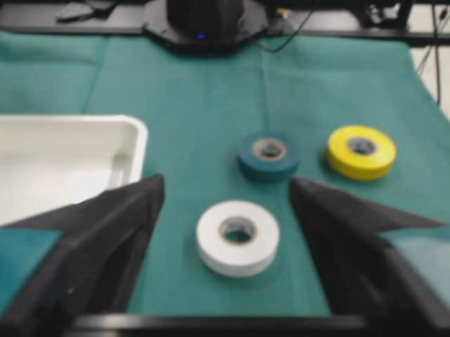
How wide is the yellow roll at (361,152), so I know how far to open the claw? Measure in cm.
About 7.4 cm.

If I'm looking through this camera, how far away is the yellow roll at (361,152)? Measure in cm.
About 51.3 cm.

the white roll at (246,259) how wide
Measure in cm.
That'd be about 7.4 cm.

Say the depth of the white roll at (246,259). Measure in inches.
I'd say 15.5 in.

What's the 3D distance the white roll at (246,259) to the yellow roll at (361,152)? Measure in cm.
Estimated: 20.8 cm.

